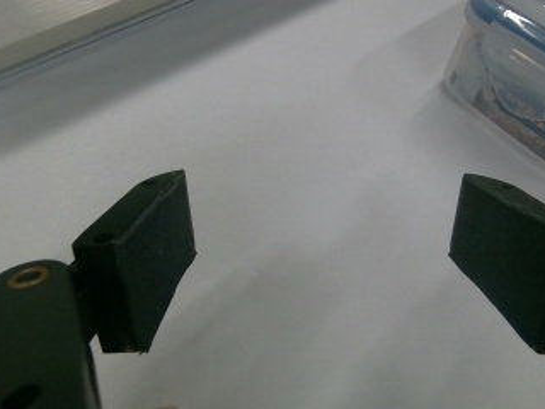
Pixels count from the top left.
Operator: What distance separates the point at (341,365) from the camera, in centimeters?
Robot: approx. 11.9 centimeters
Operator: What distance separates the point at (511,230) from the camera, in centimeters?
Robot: approx. 7.9 centimeters
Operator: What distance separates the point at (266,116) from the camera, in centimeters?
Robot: approx. 17.1 centimeters
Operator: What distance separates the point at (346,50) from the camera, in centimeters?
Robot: approx. 19.5 centimeters
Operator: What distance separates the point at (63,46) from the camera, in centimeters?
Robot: approx. 18.8 centimeters
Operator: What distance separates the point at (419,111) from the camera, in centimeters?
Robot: approx. 17.4 centimeters
